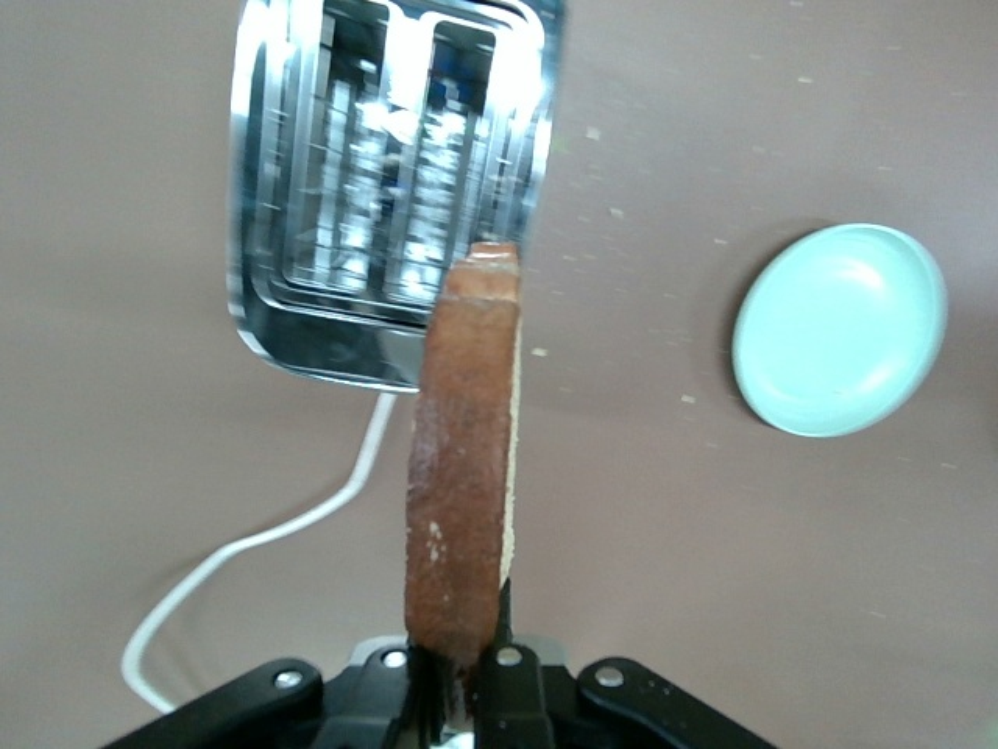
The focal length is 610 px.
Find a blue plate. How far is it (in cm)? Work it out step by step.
Location: (839, 326)
Edge pixels: (757, 413), (922, 247)
Apparent size = sqrt((922 - 757)**2 + (413 - 247)**2) = 234 px
Real size ~ 20.1 cm
Distance = focal length * real size / apparent size = 610 * 20.1 / 234 = 52.4 cm
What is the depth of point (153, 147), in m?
0.446
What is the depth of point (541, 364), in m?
0.539
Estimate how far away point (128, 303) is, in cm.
47.9
